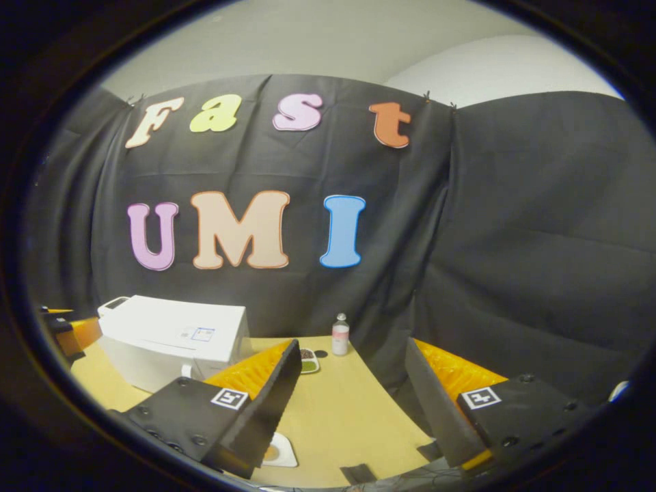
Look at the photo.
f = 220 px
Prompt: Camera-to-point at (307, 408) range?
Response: about 43.6cm

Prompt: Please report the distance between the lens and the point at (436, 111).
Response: about 80.8cm

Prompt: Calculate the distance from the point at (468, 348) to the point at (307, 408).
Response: about 59.0cm

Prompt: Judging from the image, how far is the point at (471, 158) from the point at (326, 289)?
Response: about 89.6cm

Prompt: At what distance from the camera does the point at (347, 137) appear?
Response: about 77.4cm

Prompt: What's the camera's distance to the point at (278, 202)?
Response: about 75.7cm

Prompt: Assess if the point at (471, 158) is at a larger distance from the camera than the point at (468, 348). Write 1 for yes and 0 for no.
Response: 1

